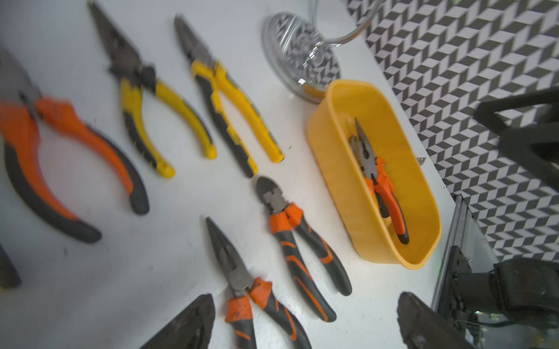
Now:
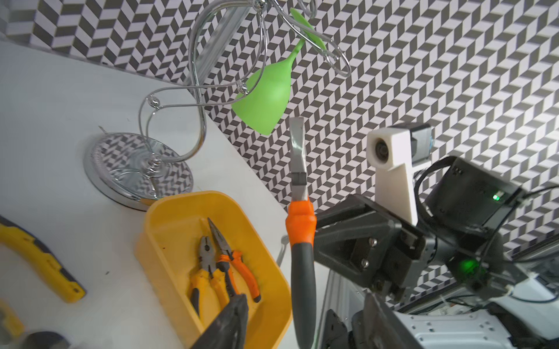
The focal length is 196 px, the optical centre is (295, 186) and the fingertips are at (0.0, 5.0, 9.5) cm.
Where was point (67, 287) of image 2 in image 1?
[274, 149]
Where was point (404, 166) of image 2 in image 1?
out of view
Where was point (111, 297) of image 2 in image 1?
[295, 168]
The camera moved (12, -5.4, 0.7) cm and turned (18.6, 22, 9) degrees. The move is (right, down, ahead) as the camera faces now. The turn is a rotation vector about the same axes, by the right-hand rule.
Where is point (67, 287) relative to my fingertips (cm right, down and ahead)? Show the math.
Same point in image 1: (274, 149)
Lens distortion: small
Without the rotation = (274, 149) rotated by (-18.6, -22, -9) degrees = (189, 224)
Disparity in x = 189 - 67 = 122 px
Pixels from centre = 189 - 295 = -106 px
Depth = (focal length × move right - pixels from centre × move ahead) / disparity = (196 × 12 - (-106) × 0.7) / 122 = (2352 - (-74.2)) / 122 = 2426.2 / 122 = 19.9 cm
Right of the camera ≈ -23.3 cm
Down from the camera ≈ 9.5 cm
From the fingertips = (right, down, depth) - fingertips = (-23.3, 9.5, 19.9) - (0.0, 5.0, 9.5) = (-23.3, 4.5, 10.4) cm
Between the fingers? no
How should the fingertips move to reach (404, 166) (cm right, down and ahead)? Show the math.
Same point in image 1: out of view, so can't triangulate
Depth ≈ 16.8 cm
Right of the camera = (x - centre x) × depth / focal length = (404 - 295) × 16.8 / 196 = 9.3 cm
Down from the camera = (y - centre y) × depth / focal length = (166 - 186) × 16.8 / 196 = -1.7 cm
From the fingertips = (right, down, depth) - fingertips = (9.3, -1.7, 16.8) - (0.0, 5.0, 9.5) = (9.3, -6.7, 7.3) cm
Between the fingers? no
